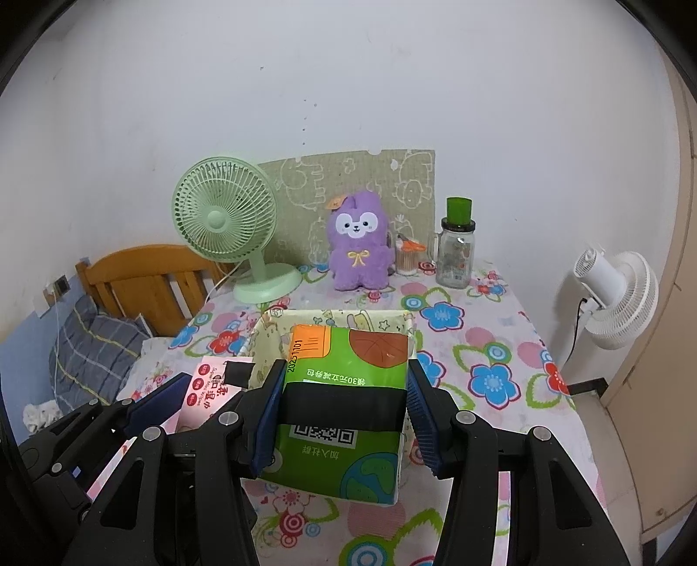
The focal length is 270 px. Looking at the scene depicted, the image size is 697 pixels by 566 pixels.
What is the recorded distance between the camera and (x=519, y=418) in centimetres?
26.7

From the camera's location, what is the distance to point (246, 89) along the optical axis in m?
0.47

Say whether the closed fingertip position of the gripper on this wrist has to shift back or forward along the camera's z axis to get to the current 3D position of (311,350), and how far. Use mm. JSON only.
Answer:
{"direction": "back", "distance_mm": 21}

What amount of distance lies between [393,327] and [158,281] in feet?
2.79

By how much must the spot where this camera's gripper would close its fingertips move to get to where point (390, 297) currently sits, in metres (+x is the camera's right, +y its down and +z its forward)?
(0.088, -0.039, 0.412)

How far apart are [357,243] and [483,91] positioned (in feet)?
1.60

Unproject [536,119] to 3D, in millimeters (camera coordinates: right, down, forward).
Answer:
(474, -445, 426)

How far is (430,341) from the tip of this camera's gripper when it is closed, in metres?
0.32

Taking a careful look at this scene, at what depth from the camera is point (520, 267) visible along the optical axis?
640 millimetres

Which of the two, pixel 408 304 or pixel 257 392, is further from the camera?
pixel 408 304

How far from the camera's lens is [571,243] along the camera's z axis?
1.874 feet

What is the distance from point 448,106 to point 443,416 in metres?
0.64

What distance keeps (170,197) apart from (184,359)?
0.52 metres

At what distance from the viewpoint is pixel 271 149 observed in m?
0.56

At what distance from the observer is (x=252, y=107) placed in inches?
19.75

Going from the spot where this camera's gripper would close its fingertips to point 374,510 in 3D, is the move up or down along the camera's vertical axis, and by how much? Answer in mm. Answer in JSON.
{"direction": "down", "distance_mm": 178}

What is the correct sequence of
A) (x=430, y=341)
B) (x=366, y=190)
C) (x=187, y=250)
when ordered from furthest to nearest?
(x=187, y=250) → (x=366, y=190) → (x=430, y=341)

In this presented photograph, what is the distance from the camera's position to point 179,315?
2.814 feet

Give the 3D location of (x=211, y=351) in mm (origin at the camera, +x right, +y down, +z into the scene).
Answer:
(-247, 97, 444)

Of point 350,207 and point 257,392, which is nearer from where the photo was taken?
point 257,392

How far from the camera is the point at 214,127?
20.88 inches

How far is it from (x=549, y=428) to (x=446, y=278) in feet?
1.19

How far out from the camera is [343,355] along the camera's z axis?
0.350ft

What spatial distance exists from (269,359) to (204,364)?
201mm

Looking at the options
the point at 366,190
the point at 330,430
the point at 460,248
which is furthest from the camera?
the point at 366,190

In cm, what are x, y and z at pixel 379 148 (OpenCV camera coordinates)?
(7.6, -34.3, 54.1)
